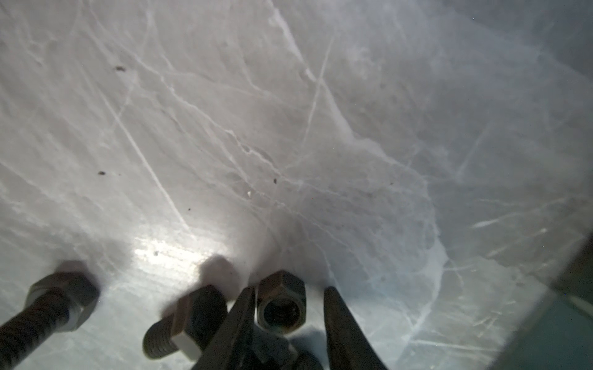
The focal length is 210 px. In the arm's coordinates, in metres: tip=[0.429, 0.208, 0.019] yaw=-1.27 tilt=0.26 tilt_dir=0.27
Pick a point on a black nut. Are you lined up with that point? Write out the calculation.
Black nut: pixel (281, 289)
Where the gripper would land: (287, 298)
Offset right in the image ≈ -0.003 m
Offset up in the image ≈ 0.011 m
Image right, in the arm's axes = (cos(yaw), sin(yaw)) = (cos(-1.27), sin(-1.27)) = (0.296, -0.955)
Image up, in the arm's axes = (-sin(yaw), cos(yaw)) = (0.955, 0.296)
Move = offset right * image right + offset up * image up = -0.003 * (0.296, -0.955) + 0.011 * (0.955, 0.296) = (0.010, 0.006) m
Goal = tip + move = (0.429, 0.208) + (0.010, 0.006) = (0.439, 0.214) m
Length of the move = sqrt(0.010^2 + 0.006^2) = 0.012 m
Lined up (within 0.02 m)? 0.012 < 0.02, so yes
